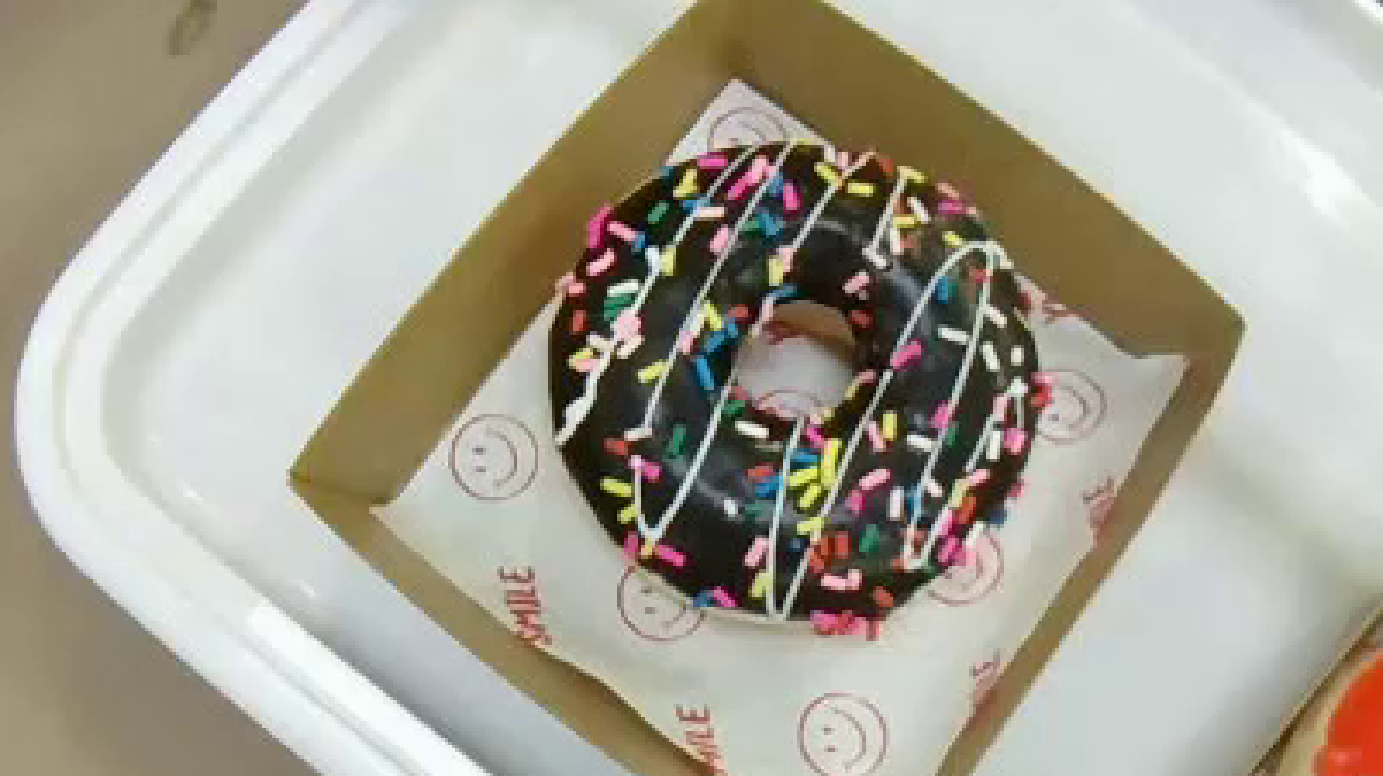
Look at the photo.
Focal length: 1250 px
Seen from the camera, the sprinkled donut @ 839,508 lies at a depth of 21.6 centimetres.
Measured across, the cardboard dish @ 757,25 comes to 13.2 centimetres.
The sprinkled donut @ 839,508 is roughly 8.8 centimetres across.
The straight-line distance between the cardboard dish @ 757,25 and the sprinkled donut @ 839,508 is 10.6 centimetres.
